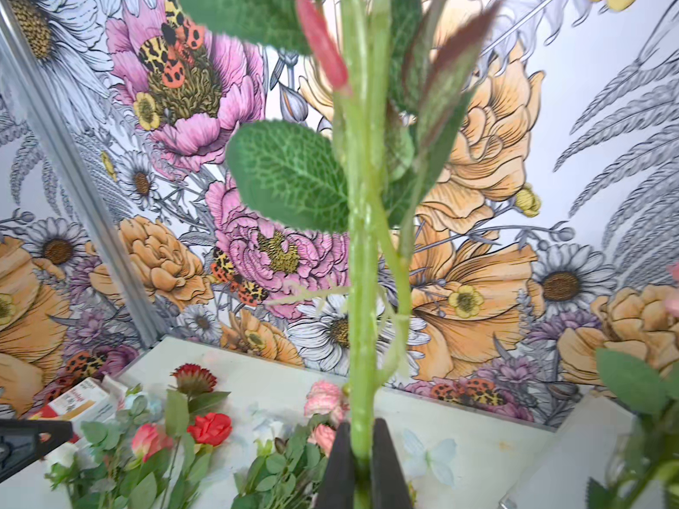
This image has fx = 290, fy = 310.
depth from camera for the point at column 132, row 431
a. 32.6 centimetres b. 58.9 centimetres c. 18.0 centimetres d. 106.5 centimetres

b. 58.9 centimetres

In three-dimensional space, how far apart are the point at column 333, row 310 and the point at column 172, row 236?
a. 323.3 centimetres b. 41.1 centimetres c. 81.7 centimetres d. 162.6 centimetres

b. 41.1 centimetres

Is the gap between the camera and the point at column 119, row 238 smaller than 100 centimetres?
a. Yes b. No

a. Yes

